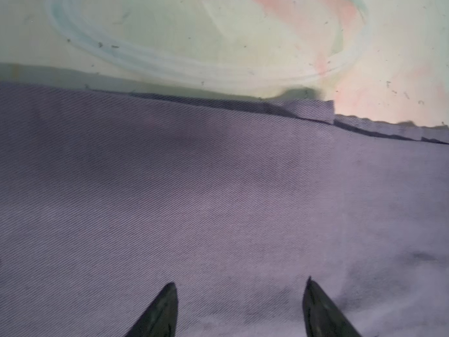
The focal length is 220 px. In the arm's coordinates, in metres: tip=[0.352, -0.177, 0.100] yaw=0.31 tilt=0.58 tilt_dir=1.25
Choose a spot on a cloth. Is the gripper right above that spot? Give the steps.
Cloth: pixel (103, 195)
Going straight down, the gripper lands at: (205, 221)
Offset right in the image ~ -0.070 m
Offset up in the image ~ 0.025 m
Image right, in the arm's axes = (cos(yaw), sin(yaw)) = (cos(0.31), sin(0.31)) = (0.952, 0.305)
Image up, in the arm's axes = (-sin(yaw), cos(yaw)) = (-0.305, 0.952)
Move = offset right * image right + offset up * image up = -0.070 * (0.952, 0.305) + 0.025 * (-0.305, 0.952) = (-0.074, 0.002) m
Goal = tip + move = (0.352, -0.177) + (-0.074, 0.002) = (0.278, -0.175) m
Length of the move = sqrt((-0.074)**2 + 0.002**2) = 0.074 m
Lined up (within 0.02 m)? 0.074 >= 0.02, so no
